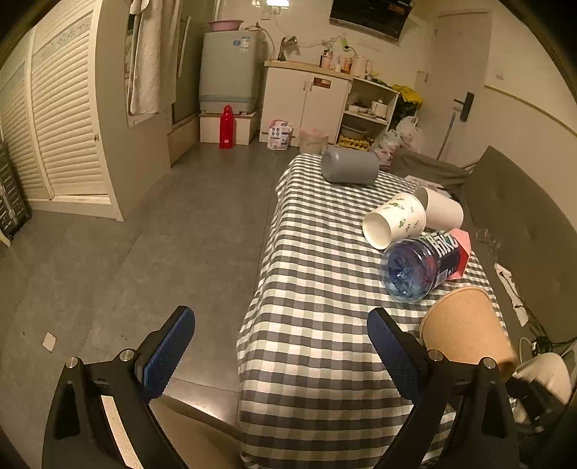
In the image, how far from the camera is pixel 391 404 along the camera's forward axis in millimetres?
139

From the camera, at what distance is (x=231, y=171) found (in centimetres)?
141.7

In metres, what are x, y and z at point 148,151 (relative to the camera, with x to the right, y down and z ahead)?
(-0.765, -0.557, 1.026)

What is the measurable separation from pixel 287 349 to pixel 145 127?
4.276 feet

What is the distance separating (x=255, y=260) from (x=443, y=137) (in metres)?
1.77

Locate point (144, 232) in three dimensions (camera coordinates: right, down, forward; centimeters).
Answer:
(-65.4, -7.3, 91.4)

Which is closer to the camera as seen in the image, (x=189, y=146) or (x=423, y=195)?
(x=423, y=195)

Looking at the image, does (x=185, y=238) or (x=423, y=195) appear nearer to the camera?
(x=423, y=195)

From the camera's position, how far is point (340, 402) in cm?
14.3

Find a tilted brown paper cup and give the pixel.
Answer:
(465, 329)

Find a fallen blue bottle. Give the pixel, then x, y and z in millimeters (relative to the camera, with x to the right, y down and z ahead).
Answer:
(417, 266), at (141, 20, 195)

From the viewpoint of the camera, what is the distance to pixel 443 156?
1.30 metres

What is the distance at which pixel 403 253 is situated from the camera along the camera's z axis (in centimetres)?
20.6

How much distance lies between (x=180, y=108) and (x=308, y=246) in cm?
168.5

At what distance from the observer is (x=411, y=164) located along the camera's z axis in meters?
1.02

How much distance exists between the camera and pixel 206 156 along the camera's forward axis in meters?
1.56

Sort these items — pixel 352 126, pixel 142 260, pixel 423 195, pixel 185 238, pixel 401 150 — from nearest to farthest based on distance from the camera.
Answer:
pixel 423 195, pixel 142 260, pixel 185 238, pixel 401 150, pixel 352 126

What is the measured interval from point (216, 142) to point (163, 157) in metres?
0.68

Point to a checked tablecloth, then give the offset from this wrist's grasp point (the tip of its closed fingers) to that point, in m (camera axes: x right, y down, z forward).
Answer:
(317, 288), offset (0.039, 0.008, 0.095)

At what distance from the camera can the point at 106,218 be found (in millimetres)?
939
